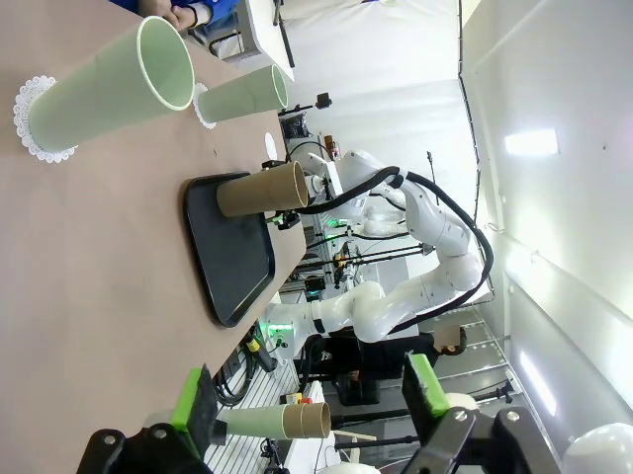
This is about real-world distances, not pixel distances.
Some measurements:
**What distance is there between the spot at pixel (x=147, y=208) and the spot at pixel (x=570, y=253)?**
10.9 ft.

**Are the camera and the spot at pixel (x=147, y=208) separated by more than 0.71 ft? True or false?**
True.

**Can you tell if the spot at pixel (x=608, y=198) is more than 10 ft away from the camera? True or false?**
False.

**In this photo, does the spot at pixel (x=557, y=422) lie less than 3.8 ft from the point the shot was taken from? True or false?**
False.

